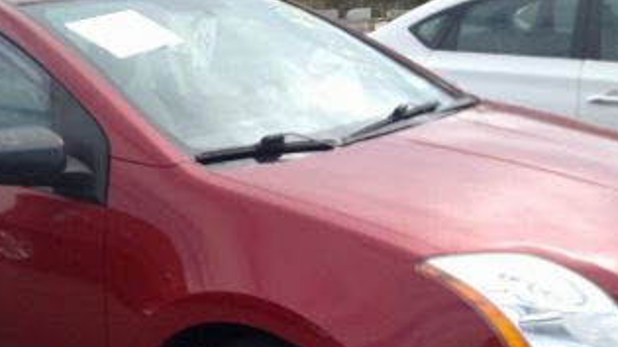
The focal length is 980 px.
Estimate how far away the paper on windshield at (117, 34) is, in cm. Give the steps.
Edges: (65, 23), (183, 41)
True size ≈ 37.3 cm
Size in pixels = √((183 − 65)² + (41 − 23)²) = 119 px
Depth = focal length × true size ÷ size in pixels = 980 × 37.3 ÷ 119 = 307.2 cm
